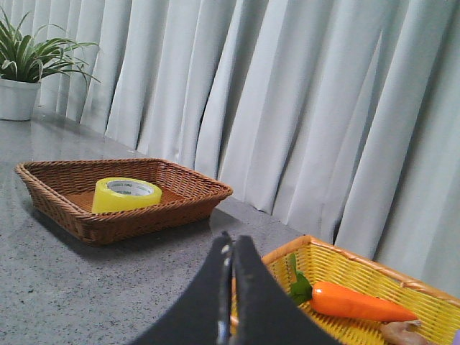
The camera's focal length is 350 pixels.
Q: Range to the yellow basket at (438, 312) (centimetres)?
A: Approximately 46.0 cm.
